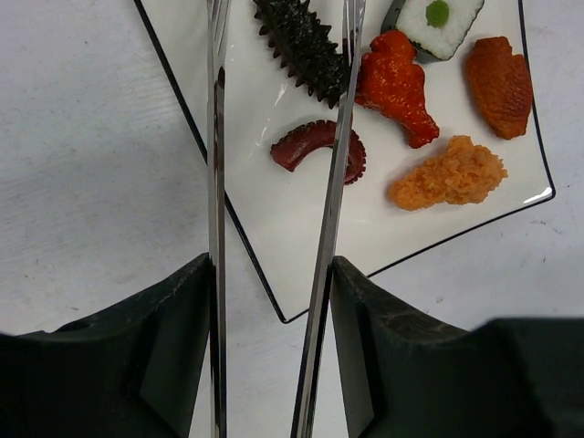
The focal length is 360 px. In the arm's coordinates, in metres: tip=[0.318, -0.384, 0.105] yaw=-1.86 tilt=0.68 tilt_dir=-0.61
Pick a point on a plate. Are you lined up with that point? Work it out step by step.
Plate: at (275, 205)
Where the gripper would land if lowered vertically: (245, 219)
Gap right in the picture ≈ 0.020 m
Gap up in the picture ≈ 0.008 m
Picture right, in the arm's axes = (cos(yaw), sin(yaw)) = (cos(-1.86), sin(-1.86)) = (-0.285, -0.958)
Picture up, in the arm's axes = (-sin(yaw), cos(yaw)) = (0.958, -0.285)
Move = gap right × picture right + gap up × picture up = 0.020 × (-0.285, -0.958) + 0.008 × (0.958, -0.285) = (0.002, -0.021) m
New position = tip + move = (0.318, -0.384) + (0.002, -0.021) = (0.320, -0.405) m
Length of the move = √(0.002² + (-0.021)²) = 0.021 m
Lined up (within 0.02 m)? 0.021 ≥ 0.02, so no
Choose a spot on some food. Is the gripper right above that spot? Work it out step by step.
Food: at (459, 177)
Where the gripper would land if lowered vertically: (245, 219)
Gap right in the picture ≈ 0.123 m
Gap up in the picture ≈ 0.027 m
Picture right, in the arm's axes = (cos(yaw), sin(yaw)) = (cos(-1.86), sin(-1.86)) = (-0.285, -0.958)
Picture up, in the arm's axes = (-sin(yaw), cos(yaw)) = (0.958, -0.285)
Move = gap right × picture right + gap up × picture up = 0.123 × (-0.285, -0.958) + 0.027 × (0.958, -0.285) = (-0.009, -0.126) m
New position = tip + move = (0.318, -0.384) + (-0.009, -0.126) = (0.309, -0.510) m
Length of the move = √((-0.009)² + (-0.126)²) = 0.126 m
Lined up (within 0.02 m)? 0.126 ≥ 0.02, so no
